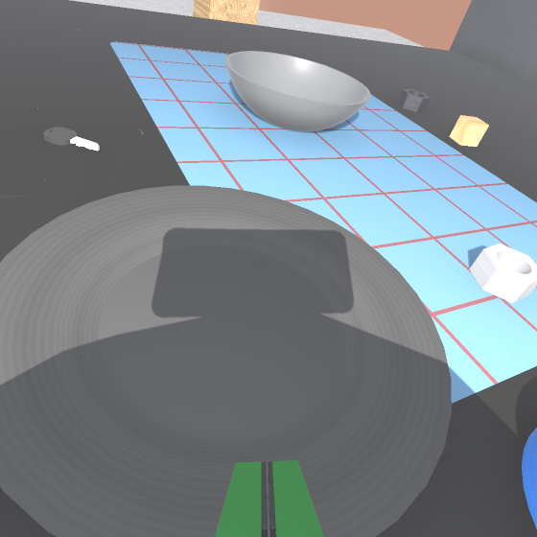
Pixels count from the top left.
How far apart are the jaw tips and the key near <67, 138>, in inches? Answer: 10.3 inches from the fingertips.
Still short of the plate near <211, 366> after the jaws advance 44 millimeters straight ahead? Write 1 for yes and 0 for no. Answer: 1
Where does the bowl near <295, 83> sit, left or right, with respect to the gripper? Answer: Right for the bowl near <295, 83>.
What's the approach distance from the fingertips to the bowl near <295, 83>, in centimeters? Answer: 32.8 centimeters more.
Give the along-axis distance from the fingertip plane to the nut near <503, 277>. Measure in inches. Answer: About 5.3 inches along the axis.
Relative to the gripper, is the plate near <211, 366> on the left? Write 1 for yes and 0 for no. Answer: 1
